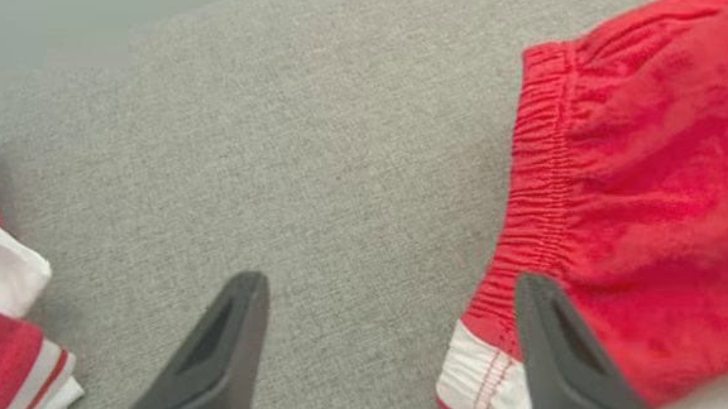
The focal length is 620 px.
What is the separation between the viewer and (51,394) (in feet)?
0.64

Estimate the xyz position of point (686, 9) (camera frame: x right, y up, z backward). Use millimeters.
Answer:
(96, 58, -188)

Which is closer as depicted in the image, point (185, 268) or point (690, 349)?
point (690, 349)

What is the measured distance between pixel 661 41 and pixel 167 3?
0.61 meters

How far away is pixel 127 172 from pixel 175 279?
7.5 cm

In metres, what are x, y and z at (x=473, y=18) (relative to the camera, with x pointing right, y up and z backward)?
(0.057, 0.096, -0.329)

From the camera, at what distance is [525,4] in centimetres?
33.0

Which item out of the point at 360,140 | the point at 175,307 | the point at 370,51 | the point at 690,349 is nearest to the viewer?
the point at 690,349

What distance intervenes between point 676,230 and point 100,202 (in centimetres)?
22.8

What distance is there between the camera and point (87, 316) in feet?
0.75

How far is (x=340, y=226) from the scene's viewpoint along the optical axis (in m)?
0.24

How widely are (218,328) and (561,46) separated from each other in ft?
0.55

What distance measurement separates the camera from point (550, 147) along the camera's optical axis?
0.576 ft

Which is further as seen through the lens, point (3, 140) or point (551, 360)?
point (3, 140)

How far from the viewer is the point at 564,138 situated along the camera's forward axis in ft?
0.57

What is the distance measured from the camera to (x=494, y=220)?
230mm

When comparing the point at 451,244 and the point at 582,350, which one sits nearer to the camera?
the point at 582,350

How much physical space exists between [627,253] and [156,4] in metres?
0.65

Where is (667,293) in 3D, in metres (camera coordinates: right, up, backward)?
(0.072, -0.021, -0.144)

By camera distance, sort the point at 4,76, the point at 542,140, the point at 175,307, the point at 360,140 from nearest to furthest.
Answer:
the point at 542,140, the point at 175,307, the point at 360,140, the point at 4,76

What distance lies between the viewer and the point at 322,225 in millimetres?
241

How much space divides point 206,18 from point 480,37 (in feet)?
0.58

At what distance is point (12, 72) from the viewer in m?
0.39
